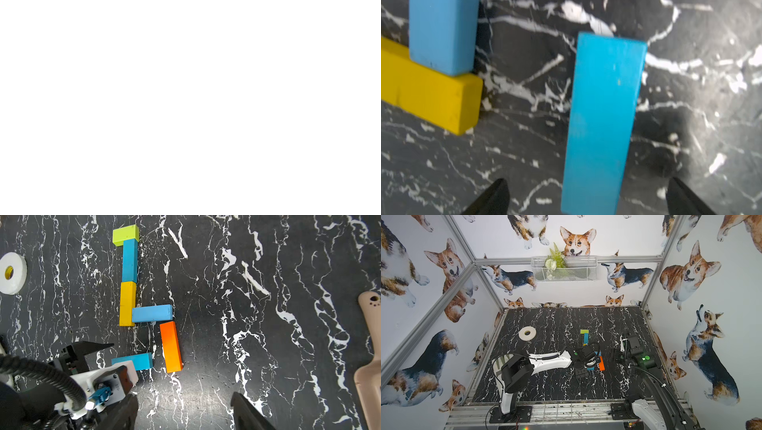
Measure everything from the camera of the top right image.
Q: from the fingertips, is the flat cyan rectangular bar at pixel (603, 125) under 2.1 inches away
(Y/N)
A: Y
